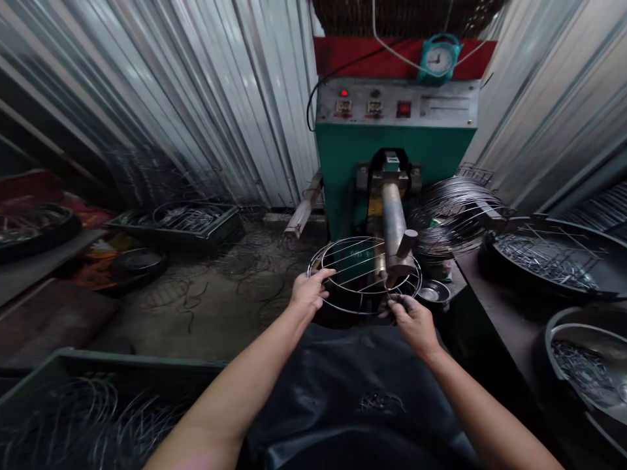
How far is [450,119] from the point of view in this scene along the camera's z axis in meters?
0.402

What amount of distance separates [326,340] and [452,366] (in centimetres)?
30.8

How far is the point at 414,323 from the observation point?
292 millimetres

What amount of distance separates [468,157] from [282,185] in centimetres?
111.3

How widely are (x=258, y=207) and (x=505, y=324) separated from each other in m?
1.576

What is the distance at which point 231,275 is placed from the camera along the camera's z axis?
4.535 ft

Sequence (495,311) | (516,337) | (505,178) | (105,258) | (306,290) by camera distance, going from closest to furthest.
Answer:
(306,290)
(516,337)
(495,311)
(505,178)
(105,258)

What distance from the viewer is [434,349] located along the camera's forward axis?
0.882 ft

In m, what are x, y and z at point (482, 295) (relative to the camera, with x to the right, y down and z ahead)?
(0.515, 0.248, 0.540)

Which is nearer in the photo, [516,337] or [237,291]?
[516,337]

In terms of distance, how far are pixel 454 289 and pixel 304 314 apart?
1141mm

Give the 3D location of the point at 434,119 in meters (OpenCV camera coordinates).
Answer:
(0.260, -0.331, 0.410)

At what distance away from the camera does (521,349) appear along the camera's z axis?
0.402m

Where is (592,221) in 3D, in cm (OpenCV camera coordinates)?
(147.1, -9.6, 82.6)

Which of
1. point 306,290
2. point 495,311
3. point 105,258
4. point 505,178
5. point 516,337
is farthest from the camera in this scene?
point 105,258

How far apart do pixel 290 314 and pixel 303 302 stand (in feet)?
0.094

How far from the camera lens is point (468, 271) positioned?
606 mm

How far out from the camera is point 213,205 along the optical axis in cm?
147.1

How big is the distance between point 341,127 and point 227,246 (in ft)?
4.103

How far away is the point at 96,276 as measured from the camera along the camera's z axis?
1.436 metres

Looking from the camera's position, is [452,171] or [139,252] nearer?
[452,171]

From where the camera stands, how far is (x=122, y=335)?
123.8 cm

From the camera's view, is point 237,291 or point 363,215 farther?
point 237,291
